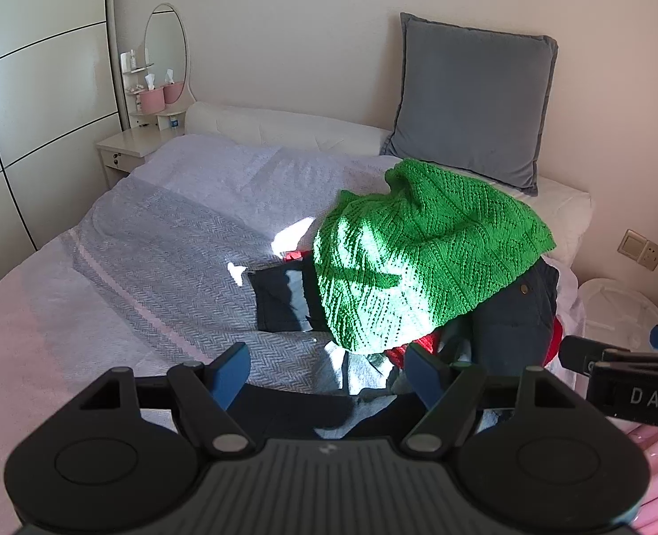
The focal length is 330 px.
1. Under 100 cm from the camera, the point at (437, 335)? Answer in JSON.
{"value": true}
